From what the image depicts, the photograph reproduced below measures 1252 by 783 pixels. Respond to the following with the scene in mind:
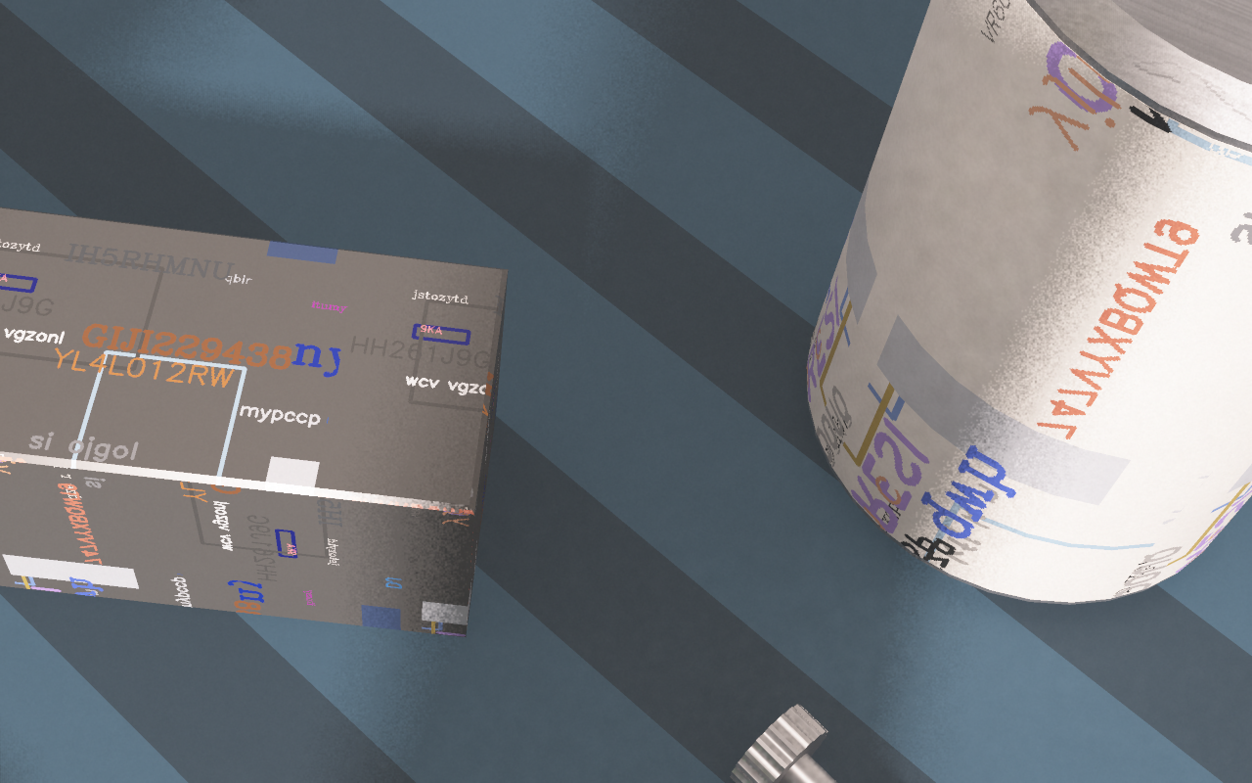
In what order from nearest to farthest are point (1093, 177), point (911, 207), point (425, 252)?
1. point (1093, 177)
2. point (911, 207)
3. point (425, 252)

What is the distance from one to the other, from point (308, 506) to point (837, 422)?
0.284 feet

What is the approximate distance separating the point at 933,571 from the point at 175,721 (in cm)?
11.8

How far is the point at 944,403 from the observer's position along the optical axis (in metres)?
0.23

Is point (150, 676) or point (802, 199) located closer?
point (150, 676)

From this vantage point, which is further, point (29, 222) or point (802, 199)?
point (802, 199)

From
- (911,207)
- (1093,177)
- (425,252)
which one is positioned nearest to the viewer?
(1093,177)

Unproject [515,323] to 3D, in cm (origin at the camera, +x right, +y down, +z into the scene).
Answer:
(-1.9, -1.2, 27.8)

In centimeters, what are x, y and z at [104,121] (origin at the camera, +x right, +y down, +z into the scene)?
(-9.3, -4.8, 29.3)

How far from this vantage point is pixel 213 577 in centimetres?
23.4

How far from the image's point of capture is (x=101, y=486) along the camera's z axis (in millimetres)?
214

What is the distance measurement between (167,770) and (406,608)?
0.04m

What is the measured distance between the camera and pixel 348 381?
22.2cm

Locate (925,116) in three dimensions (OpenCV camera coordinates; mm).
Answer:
(38, -35, 210)

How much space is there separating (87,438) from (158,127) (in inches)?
3.84

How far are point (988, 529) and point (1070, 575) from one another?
0.64 inches

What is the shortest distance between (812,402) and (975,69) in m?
0.09

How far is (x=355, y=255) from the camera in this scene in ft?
0.77

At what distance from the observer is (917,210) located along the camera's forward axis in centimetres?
21.6

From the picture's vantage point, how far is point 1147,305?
194mm

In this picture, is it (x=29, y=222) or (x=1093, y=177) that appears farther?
(x=29, y=222)

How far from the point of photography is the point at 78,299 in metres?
0.22

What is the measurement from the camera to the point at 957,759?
0.24 metres
